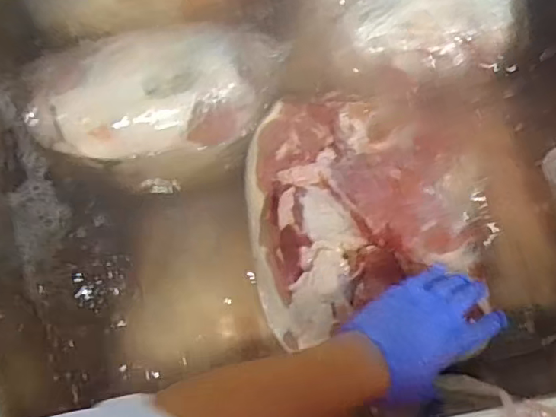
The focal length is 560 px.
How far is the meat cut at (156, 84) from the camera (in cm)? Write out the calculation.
Edge pixels: (29, 107), (277, 77)
Real span: about 29.7 cm
Span in the image = sqrt((277 - 29)^2 + (107 - 77)^2) = 250 px
Distance = focal length * real span / span in the image = 560 * 29.7 / 250 = 66.5 cm
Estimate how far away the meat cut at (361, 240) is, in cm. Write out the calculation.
Edge pixels: (303, 100), (303, 349)
Real span: about 28.3 cm
Span in the image = 349 - 100 = 249 px
Distance = focal length * real span / span in the image = 560 * 28.3 / 249 = 63.6 cm
